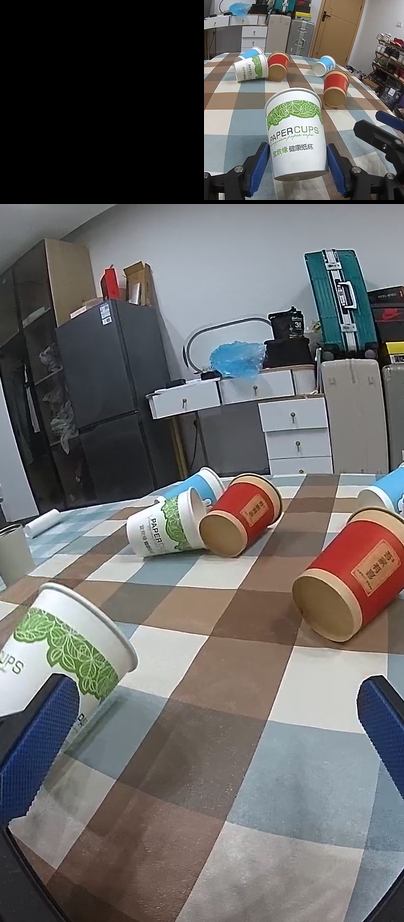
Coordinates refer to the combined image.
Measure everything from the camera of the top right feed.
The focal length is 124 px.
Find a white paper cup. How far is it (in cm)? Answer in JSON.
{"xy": [295, 133], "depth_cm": 10.5}
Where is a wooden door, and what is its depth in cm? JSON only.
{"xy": [338, 21], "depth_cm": 182.9}
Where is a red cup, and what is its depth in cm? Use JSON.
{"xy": [278, 66], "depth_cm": 30.8}
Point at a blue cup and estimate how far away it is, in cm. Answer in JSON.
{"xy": [324, 65], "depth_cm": 40.1}
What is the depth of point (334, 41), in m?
2.111
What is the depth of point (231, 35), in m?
1.528
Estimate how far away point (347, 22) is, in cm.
186.1
